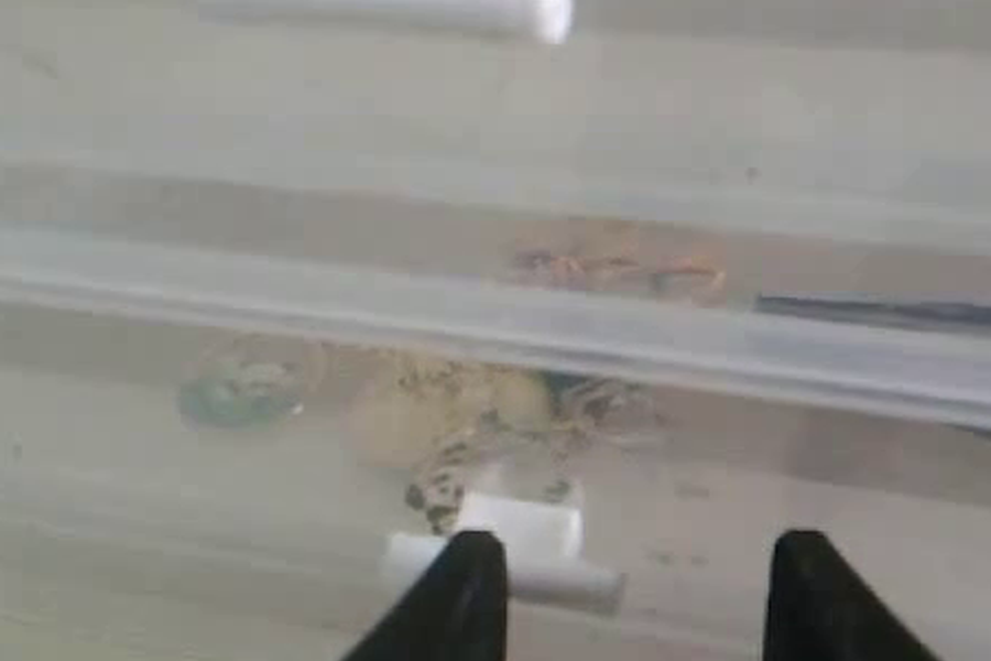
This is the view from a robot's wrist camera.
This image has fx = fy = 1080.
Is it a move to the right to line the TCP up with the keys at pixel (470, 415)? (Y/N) N
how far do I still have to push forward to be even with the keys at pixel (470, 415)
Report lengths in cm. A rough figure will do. Roughly 7 centimetres ahead of the tips.
